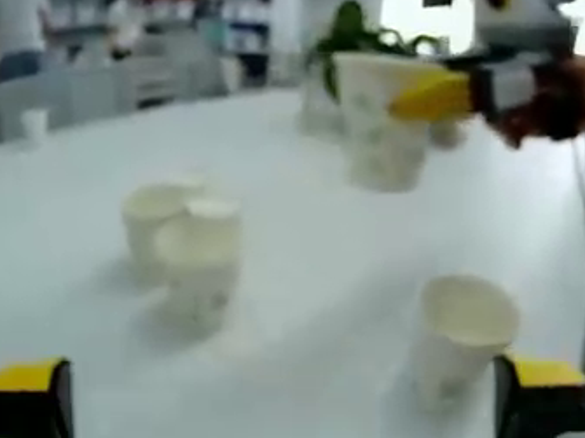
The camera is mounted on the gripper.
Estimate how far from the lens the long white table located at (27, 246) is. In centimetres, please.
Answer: 39.2 centimeters
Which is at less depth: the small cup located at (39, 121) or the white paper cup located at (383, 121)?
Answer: the white paper cup
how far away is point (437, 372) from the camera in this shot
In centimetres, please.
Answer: 22.4 centimeters
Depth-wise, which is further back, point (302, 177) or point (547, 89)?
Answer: point (302, 177)
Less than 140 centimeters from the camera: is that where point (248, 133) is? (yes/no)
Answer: yes
